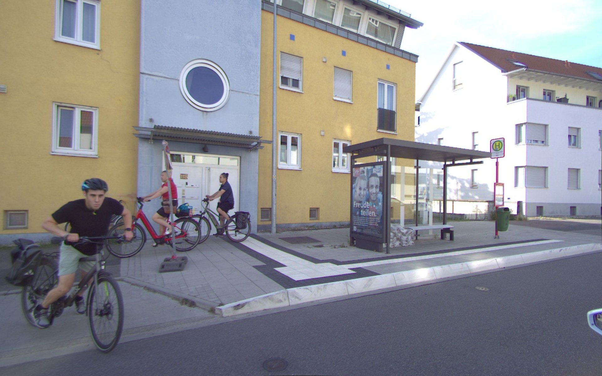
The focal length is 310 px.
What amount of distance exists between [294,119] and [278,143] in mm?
1075

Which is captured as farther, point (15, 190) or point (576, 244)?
point (576, 244)

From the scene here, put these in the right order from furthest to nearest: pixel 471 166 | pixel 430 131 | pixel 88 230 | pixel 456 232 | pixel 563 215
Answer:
pixel 430 131 → pixel 471 166 → pixel 563 215 → pixel 456 232 → pixel 88 230

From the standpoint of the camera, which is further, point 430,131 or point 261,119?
point 430,131

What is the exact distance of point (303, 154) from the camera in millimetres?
11635

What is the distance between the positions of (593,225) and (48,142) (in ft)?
67.6

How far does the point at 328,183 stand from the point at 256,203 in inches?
123

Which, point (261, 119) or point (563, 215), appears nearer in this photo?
point (261, 119)

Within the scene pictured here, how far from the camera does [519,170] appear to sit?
20.7 m

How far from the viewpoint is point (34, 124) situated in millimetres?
7659

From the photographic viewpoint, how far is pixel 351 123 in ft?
41.9

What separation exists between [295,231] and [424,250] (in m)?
4.14

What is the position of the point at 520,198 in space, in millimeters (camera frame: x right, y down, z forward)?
(14372, 525, 20372)

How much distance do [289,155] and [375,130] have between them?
4.36 meters

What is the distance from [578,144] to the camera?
21.8 m

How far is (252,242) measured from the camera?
26.6 feet

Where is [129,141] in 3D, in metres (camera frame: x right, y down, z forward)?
(-4.89, -1.32, 8.68)

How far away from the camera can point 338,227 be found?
1111cm

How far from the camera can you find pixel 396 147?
8.09 m

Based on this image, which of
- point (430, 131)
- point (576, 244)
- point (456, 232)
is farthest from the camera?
point (430, 131)

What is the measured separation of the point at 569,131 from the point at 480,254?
21.8 meters

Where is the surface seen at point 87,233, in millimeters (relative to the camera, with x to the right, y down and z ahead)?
(-2200, 422, 3154)

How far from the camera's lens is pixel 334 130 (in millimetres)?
12327
